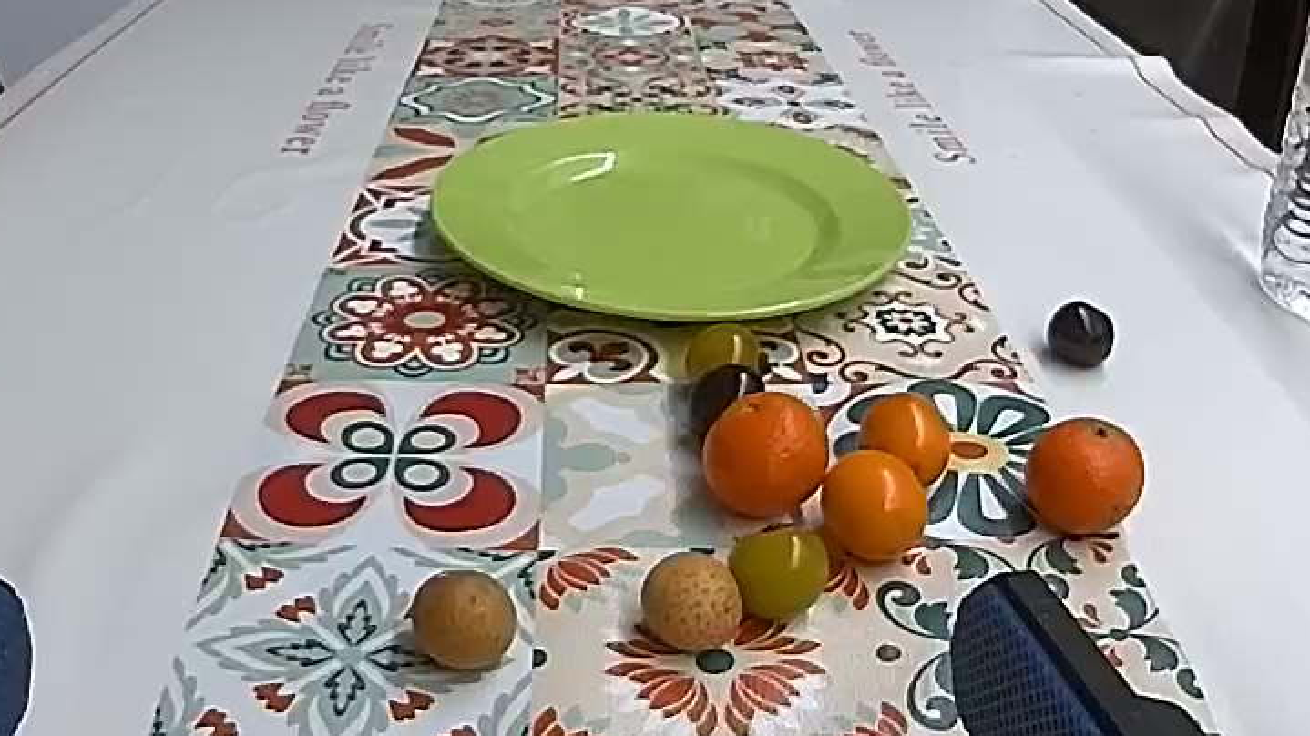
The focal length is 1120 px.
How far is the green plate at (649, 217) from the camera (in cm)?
50.8
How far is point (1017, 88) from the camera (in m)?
0.721
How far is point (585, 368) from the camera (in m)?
0.420
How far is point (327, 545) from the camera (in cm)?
33.3
